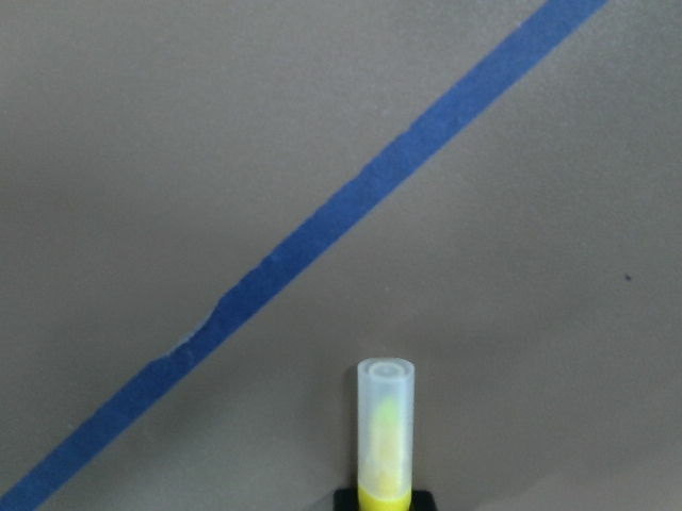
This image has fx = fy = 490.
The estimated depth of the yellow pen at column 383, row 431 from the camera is 5.3 inches.
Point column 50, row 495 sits 6.2 inches from the camera.
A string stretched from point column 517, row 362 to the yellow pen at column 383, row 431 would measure 1.7 inches.
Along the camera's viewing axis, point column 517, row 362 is 5.6 inches out.
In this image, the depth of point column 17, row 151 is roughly 5.4 inches.
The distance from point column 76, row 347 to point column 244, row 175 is 2.9 inches.
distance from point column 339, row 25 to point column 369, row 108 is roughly 0.9 inches
